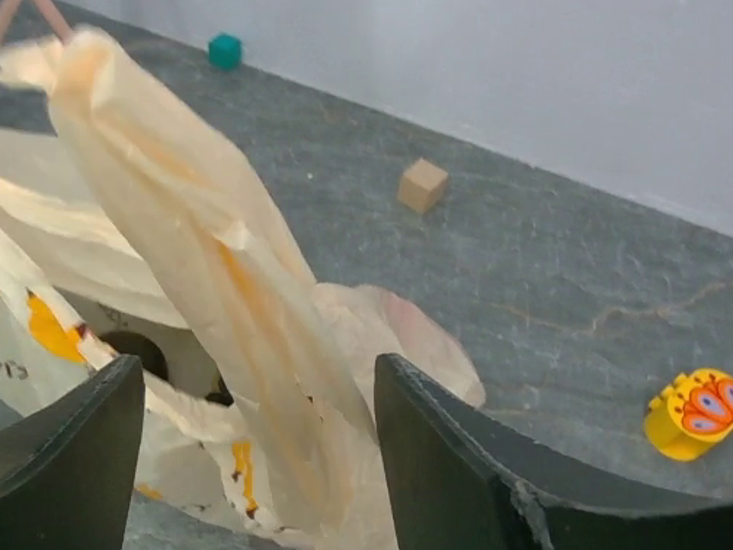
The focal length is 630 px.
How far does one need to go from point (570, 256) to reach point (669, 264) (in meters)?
0.083

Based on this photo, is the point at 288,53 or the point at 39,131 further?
the point at 288,53

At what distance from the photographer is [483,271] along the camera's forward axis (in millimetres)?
539

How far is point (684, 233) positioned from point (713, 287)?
2.34 inches

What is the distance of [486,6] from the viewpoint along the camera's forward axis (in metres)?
0.555

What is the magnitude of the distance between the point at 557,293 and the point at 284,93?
0.335 meters

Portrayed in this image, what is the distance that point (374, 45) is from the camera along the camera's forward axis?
0.616 m

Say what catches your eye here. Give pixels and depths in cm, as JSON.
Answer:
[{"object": "yellow-orange toy", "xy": [695, 412], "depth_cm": 44.5}]

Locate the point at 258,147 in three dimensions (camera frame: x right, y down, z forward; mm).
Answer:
(-105, -122, 598)

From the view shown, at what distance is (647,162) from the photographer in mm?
596

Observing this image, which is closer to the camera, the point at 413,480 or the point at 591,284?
the point at 413,480

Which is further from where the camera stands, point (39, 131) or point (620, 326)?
point (39, 131)

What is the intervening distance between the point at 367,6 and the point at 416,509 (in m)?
0.558

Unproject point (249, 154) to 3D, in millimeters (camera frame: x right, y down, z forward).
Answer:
(-112, -113, 588)

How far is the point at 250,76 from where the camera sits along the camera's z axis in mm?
668

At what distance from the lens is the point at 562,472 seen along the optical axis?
3.32 inches

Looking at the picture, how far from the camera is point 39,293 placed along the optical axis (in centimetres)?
22.9

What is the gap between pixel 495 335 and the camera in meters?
0.499
